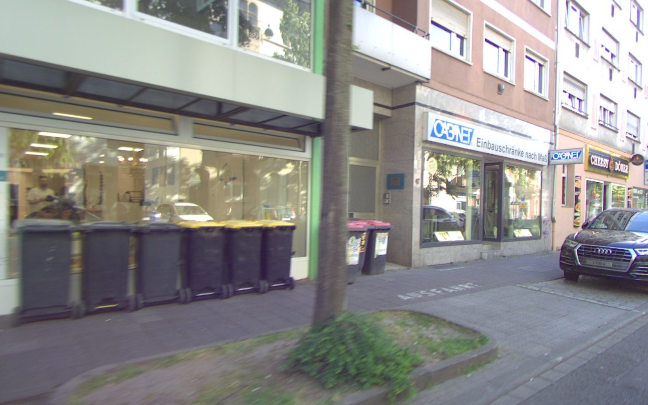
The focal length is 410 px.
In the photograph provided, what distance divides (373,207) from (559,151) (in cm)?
785

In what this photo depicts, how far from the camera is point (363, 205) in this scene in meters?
9.85

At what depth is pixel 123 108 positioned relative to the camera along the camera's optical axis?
571cm

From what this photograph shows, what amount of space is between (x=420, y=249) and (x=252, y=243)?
4870 millimetres

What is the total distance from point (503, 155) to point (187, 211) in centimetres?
925

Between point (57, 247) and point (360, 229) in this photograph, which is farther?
point (360, 229)

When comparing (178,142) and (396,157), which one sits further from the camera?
(396,157)

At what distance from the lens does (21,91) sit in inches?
197

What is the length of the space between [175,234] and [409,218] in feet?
18.7

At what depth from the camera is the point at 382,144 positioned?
10143 millimetres

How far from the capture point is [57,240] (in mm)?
4543

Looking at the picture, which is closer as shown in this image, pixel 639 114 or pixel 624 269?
pixel 624 269

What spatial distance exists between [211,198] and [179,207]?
0.96 m

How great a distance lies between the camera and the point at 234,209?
9.89 m

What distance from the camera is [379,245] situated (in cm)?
824

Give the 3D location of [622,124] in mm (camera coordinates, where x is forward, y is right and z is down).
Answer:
(19003, 14241, -3565)

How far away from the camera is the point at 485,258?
36.7 ft

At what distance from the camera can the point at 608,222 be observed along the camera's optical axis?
29.7ft

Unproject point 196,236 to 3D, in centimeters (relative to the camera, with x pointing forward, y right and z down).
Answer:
(554, -172, 45)

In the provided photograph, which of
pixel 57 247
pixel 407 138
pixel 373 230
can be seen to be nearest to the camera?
pixel 57 247

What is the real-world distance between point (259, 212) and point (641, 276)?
23.3 feet

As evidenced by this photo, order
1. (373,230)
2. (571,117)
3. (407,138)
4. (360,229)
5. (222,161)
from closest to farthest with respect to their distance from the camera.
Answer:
(360,229)
(373,230)
(407,138)
(222,161)
(571,117)

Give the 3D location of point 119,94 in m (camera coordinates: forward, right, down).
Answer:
(5.33, -2.63, -1.34)
